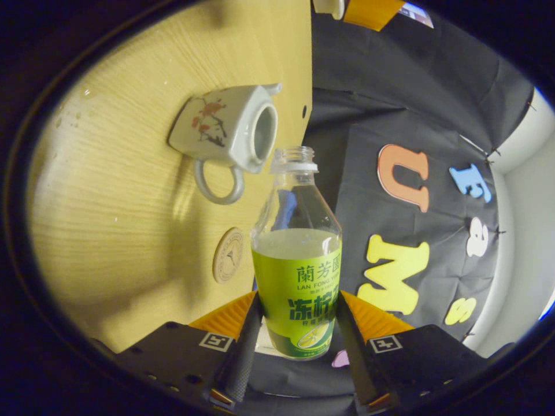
Tell me how far into the scene the spot at (446, 215) sits, measured from the camera. Measure in centimetres. Digits only.
Answer: 63
Which is farther away in this picture, the spot at (315, 252) or the spot at (155, 163)?
Answer: spot at (155, 163)
farther from camera: the spot at (219, 262) than the spot at (216, 123)? Reply YES or NO.
Answer: YES.
Is the spot at (441, 284) more than 30cm from where the picture was taken? Reply YES or NO.
Answer: YES.
How far away does the spot at (177, 252) sit from the point where this was shot (centimetres)? Digits only.
Answer: 17
